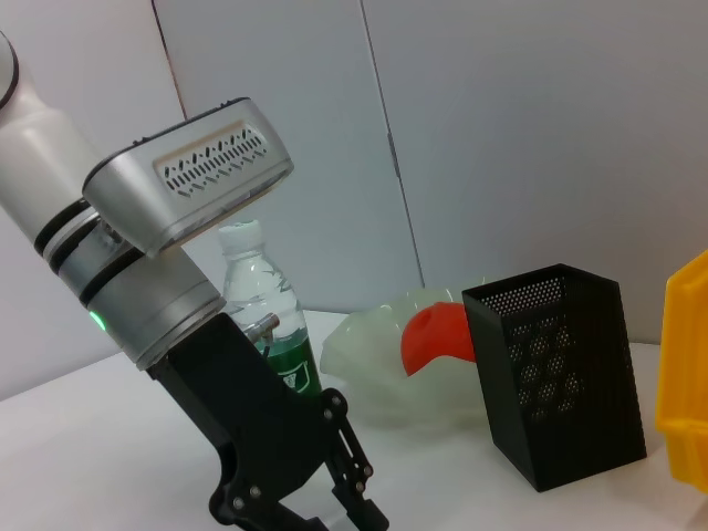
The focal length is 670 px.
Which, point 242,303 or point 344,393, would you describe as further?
point 344,393

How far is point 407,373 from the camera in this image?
1.884 ft

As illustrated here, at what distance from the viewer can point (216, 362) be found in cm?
32.5

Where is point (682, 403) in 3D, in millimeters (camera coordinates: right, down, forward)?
(151, 64, 319)

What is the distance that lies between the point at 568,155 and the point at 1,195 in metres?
0.42

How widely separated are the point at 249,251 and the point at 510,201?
0.26 metres

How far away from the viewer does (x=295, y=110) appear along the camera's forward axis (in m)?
0.81

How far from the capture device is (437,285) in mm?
725

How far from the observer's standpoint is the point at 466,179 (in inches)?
25.63

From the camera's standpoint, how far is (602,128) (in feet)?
1.75

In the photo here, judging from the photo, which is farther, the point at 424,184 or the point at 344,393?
the point at 424,184

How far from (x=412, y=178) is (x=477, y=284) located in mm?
131

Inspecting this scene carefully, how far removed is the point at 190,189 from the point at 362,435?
0.950ft

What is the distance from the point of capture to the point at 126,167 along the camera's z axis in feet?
0.91

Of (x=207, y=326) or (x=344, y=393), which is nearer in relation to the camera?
(x=207, y=326)

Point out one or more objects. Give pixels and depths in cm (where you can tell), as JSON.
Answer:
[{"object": "bottle", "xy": [263, 290], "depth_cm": 49.2}, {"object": "black mesh pen holder", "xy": [559, 371]}]

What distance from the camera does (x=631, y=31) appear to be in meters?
0.50

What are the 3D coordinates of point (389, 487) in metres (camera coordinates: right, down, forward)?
(0.018, 0.142, 0.434)
